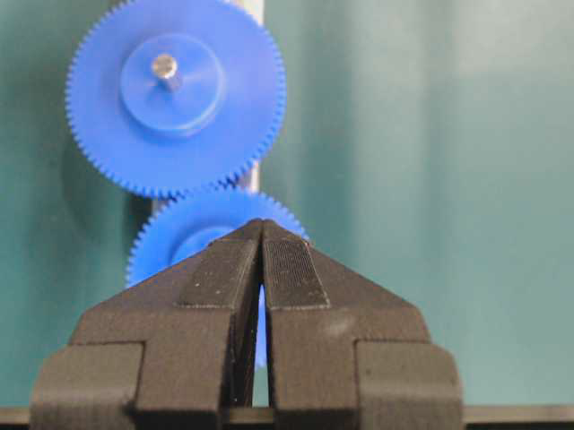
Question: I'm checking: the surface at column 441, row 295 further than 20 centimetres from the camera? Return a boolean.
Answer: true

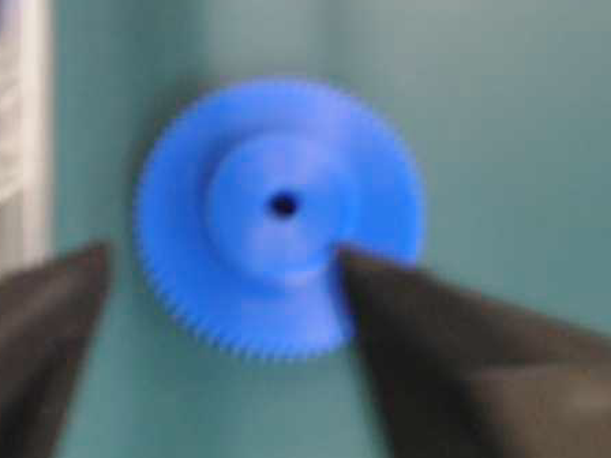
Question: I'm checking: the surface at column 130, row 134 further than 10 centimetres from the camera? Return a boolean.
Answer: true

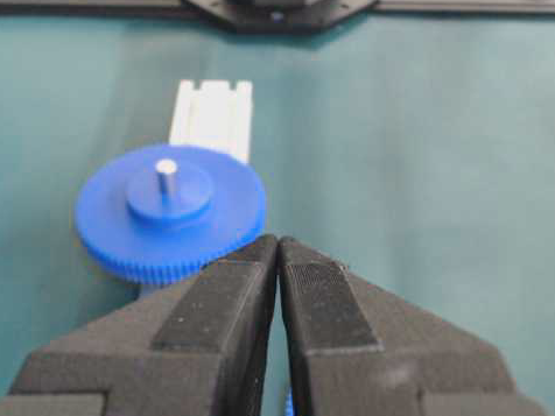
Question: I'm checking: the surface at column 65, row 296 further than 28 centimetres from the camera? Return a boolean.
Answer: true

